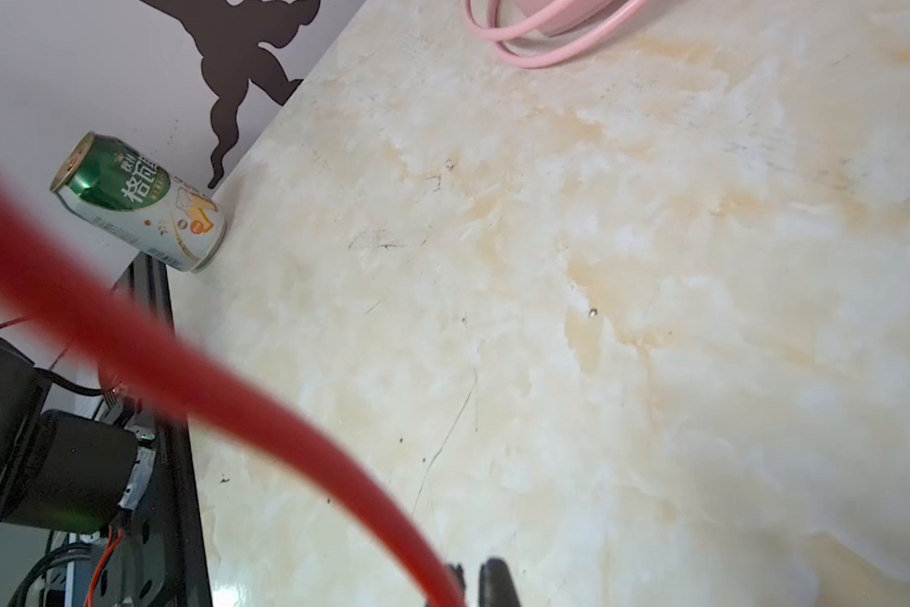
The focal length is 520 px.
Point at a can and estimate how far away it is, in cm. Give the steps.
Location: (112, 185)
Opposite edges: (119, 237), (164, 168)
Apparent size = √((164 − 119)² + (237 − 168)²) = 82 px
True size ≈ 6.2 cm
Depth = focal length × true size / apparent size = 520 × 6.2 / 82 = 39.3 cm
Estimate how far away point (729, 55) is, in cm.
22.3
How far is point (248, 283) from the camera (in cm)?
39.4
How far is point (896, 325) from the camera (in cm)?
14.8
